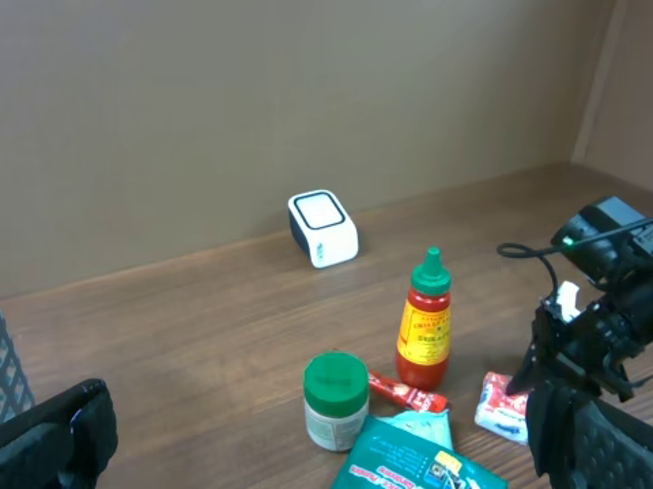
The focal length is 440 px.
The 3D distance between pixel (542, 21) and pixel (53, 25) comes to 0.863 m.
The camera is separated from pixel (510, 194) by 0.948 m.
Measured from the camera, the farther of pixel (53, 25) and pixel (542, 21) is pixel (542, 21).
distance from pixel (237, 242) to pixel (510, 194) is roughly 0.585 m
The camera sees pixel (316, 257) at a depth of 0.725 m.
